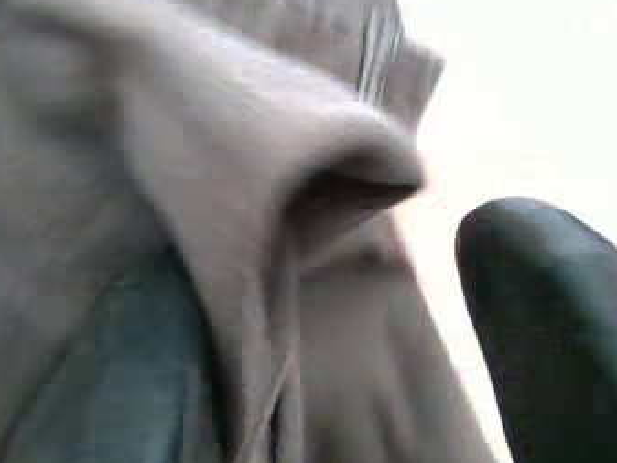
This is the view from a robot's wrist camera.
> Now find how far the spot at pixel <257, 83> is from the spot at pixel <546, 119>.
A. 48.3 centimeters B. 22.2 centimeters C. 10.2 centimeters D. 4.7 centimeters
B
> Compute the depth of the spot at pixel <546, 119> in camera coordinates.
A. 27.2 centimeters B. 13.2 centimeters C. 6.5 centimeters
A
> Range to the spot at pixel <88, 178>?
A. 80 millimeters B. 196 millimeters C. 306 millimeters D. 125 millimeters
A
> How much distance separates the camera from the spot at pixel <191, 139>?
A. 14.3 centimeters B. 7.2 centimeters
B
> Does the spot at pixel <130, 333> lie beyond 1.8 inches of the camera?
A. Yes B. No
A
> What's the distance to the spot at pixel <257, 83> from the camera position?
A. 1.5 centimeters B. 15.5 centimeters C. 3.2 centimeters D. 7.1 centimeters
D
